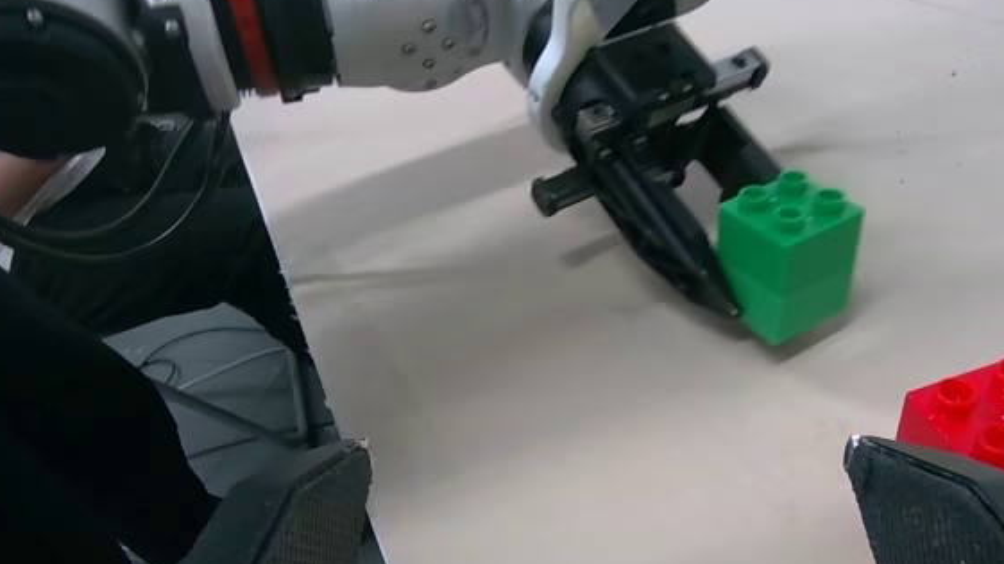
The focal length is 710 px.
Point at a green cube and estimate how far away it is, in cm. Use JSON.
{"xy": [788, 231], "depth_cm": 20.4}
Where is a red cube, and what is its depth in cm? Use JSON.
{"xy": [999, 414], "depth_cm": 16.5}
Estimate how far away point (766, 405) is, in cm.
22.1
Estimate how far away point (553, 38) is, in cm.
24.5
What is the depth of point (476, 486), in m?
0.222
